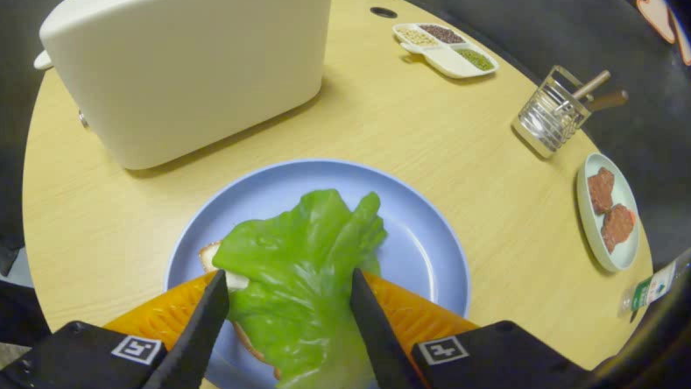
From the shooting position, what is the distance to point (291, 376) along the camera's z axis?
11.2cm

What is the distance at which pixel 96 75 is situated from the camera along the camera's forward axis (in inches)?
4.07

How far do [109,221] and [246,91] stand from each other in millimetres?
175

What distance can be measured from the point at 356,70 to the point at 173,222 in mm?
292

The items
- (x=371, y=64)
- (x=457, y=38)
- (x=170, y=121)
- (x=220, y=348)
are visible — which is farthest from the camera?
(x=457, y=38)

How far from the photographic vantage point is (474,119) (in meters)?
0.326

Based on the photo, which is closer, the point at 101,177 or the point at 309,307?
the point at 309,307

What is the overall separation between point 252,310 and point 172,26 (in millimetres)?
185

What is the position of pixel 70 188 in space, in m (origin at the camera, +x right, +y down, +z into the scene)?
(-0.264, 0.003, 0.184)

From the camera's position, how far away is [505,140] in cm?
32.0

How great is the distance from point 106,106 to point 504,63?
621mm

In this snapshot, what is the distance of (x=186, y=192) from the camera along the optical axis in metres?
0.215

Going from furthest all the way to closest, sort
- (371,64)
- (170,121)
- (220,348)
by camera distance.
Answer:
1. (371,64)
2. (170,121)
3. (220,348)

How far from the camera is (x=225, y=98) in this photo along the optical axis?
7.61 inches

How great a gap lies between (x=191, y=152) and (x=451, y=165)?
254 millimetres

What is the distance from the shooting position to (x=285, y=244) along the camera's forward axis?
0.150m

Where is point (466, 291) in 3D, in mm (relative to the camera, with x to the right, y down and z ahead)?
(88, 80, 183)

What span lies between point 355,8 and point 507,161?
17.44 inches

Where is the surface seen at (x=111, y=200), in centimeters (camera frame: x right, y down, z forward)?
(-20.4, 1.2, 19.3)

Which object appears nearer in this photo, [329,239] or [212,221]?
[329,239]

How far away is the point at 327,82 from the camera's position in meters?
0.312

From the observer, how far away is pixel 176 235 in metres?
0.195
